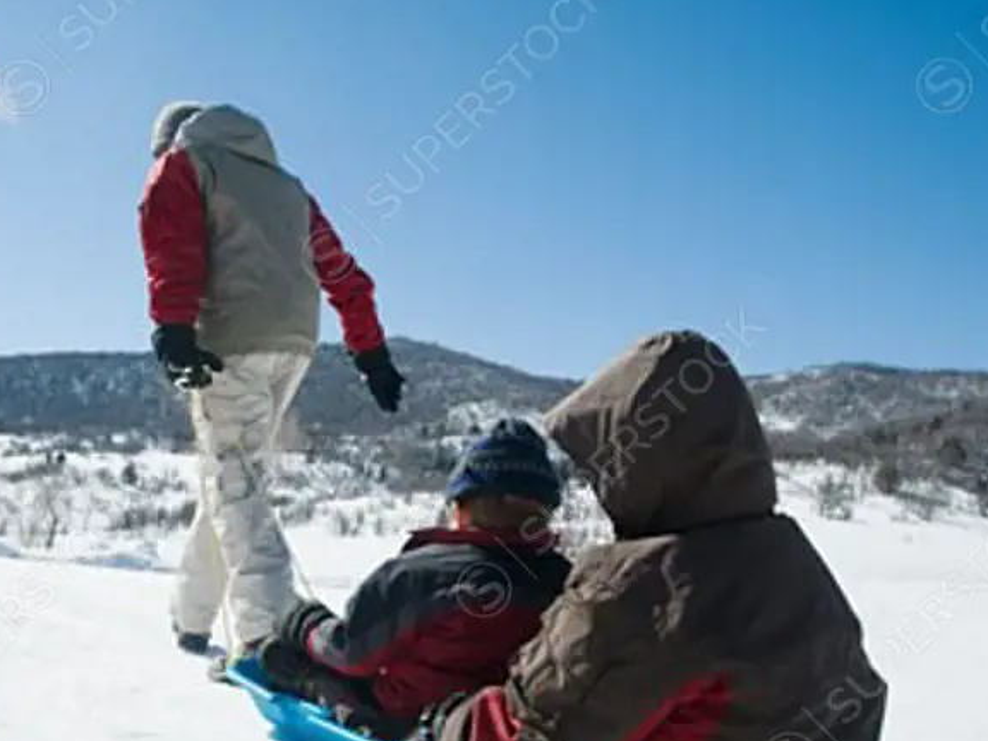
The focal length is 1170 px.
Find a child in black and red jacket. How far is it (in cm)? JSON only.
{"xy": [438, 599], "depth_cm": 220.9}
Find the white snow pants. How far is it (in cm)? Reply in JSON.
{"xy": [239, 501], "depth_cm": 318.9}
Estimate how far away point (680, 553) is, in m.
1.675
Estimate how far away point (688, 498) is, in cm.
171.3
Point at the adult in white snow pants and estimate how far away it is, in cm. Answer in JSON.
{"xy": [240, 345], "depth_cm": 324.4}
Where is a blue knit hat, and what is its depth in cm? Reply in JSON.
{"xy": [508, 465], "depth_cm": 225.2}
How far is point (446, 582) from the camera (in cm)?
220.5
